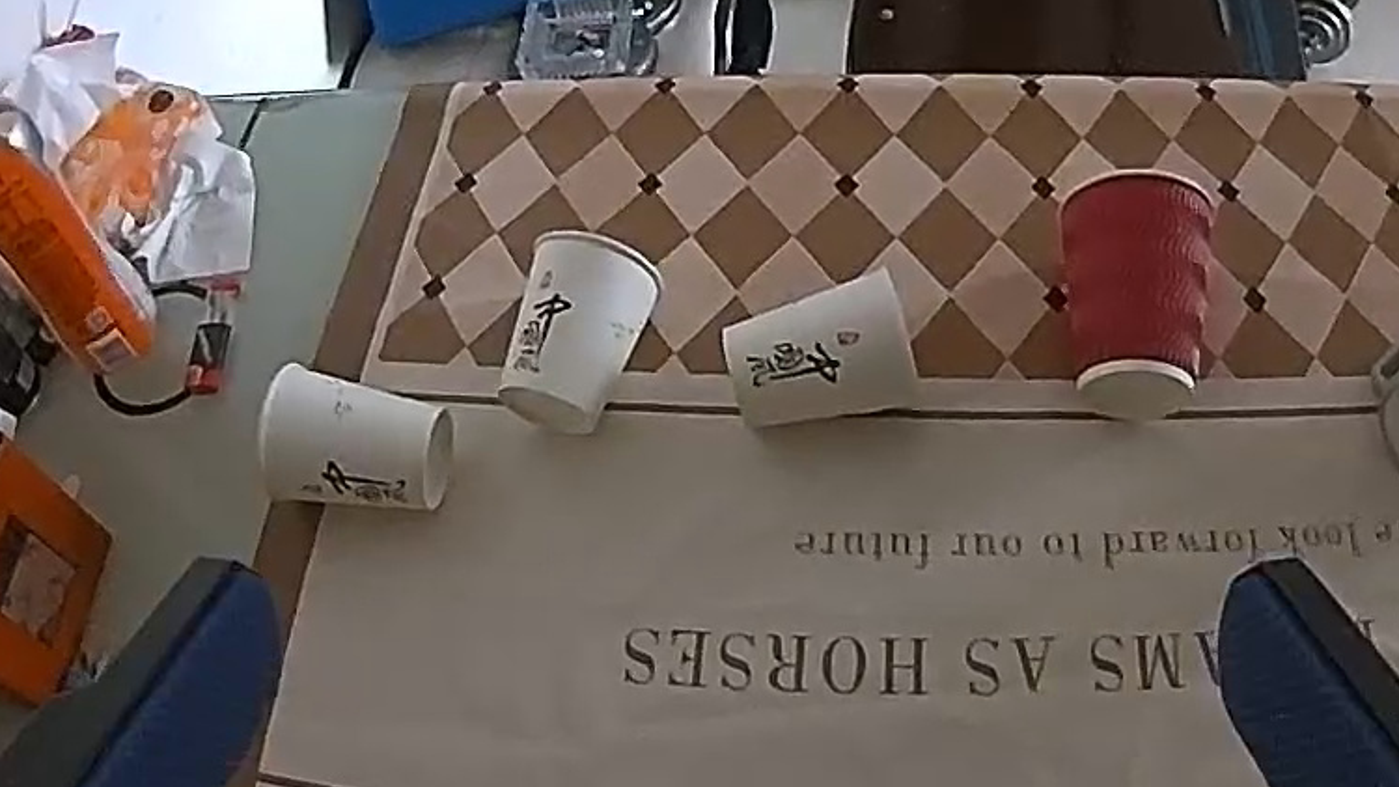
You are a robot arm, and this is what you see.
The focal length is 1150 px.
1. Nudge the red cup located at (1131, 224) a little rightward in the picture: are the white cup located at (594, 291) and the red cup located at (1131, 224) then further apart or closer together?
further apart
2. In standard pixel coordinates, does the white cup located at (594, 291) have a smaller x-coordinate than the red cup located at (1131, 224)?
yes
